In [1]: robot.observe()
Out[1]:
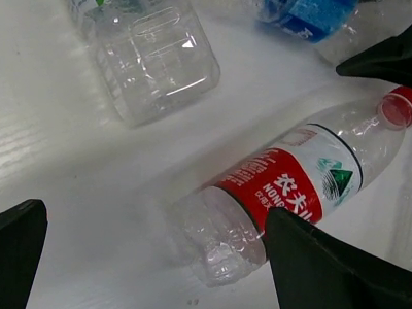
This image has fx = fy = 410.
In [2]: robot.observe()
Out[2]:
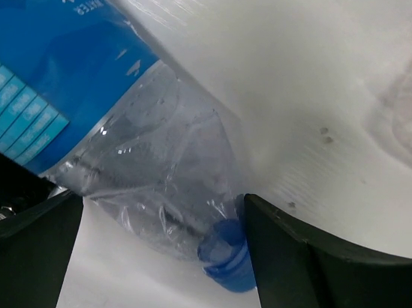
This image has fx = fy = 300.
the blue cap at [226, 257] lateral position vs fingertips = Right: 33 millimeters.
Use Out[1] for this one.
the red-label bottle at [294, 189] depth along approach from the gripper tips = 72 millimeters.
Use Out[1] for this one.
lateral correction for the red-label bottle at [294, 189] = Right.
